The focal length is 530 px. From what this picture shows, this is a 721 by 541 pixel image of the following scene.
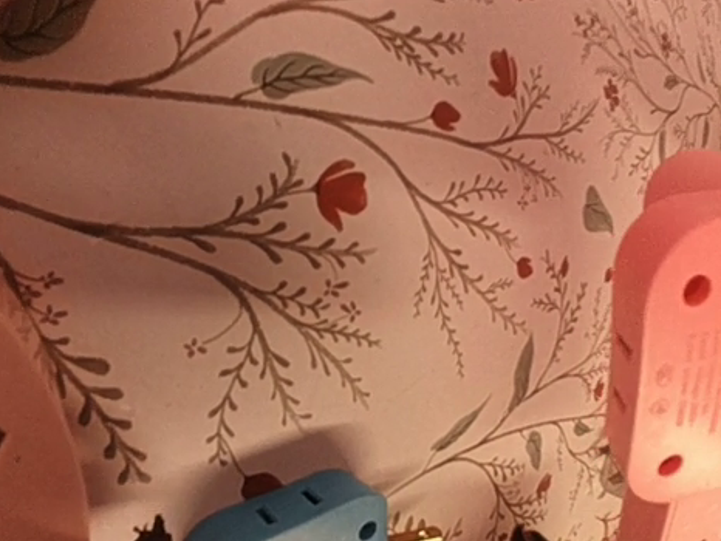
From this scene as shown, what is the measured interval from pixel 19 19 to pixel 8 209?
35mm

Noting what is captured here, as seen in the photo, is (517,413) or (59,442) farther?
(517,413)

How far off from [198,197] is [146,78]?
2.6 centimetres

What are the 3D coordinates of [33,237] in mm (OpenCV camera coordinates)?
(-59, -7, 83)

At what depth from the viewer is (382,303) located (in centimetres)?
13.6

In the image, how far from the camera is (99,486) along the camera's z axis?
0.310 feet

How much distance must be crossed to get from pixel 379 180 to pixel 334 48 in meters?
0.034

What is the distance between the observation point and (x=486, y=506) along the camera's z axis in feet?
0.600

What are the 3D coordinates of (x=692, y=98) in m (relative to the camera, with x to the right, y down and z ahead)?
(0.210, -0.110, 0.278)

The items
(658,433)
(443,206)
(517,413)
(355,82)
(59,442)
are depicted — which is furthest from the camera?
(517,413)

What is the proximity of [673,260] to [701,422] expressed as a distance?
0.121 feet

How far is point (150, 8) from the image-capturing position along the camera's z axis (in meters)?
0.090

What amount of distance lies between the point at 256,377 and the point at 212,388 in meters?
0.011

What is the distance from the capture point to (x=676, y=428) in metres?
0.086

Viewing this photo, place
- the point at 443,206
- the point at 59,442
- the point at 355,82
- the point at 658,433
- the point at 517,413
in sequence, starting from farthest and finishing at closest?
the point at 517,413 → the point at 443,206 → the point at 355,82 → the point at 658,433 → the point at 59,442

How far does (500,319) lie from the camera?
16.9cm

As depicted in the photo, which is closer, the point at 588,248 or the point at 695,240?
the point at 695,240

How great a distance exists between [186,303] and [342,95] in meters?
0.060

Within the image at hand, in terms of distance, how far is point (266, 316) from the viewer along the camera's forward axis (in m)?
0.116

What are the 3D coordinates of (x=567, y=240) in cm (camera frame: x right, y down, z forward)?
(7.8, -1.2, 19.0)

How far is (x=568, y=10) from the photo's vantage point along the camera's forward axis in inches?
7.03

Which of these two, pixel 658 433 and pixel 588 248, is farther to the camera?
pixel 588 248

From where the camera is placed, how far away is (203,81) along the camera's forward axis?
0.099m
